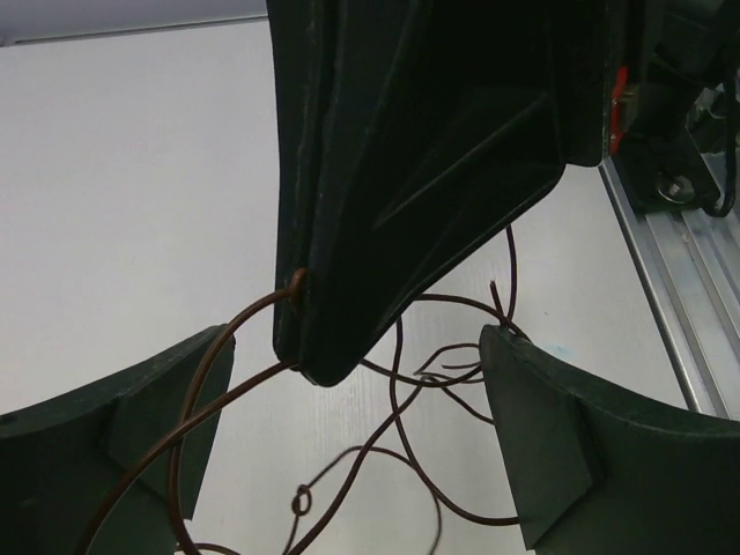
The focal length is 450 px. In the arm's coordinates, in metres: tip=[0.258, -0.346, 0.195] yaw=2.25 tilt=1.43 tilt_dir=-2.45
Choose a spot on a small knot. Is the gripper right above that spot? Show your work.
Small knot: pixel (304, 490)
Going straight down, the gripper lands at: (355, 333)
Offset right in the picture ≈ -0.058 m
Offset up in the picture ≈ -0.029 m
Picture right, in the arm's axes = (cos(yaw), sin(yaw)) = (cos(2.25), sin(2.25)) = (-0.628, 0.778)
Picture up, in the arm's axes = (-sin(yaw), cos(yaw)) = (-0.778, -0.628)
Move = offset right × picture right + offset up × picture up = -0.058 × (-0.628, 0.778) + (-0.029) × (-0.778, -0.628) = (0.059, -0.027) m
New position = tip + move = (0.258, -0.346) + (0.059, -0.027) = (0.317, -0.373) m
Length of the move = √(0.059² + (-0.027)²) = 0.065 m
Lined up (within 0.02 m)? 0.065 ≥ 0.02, so no
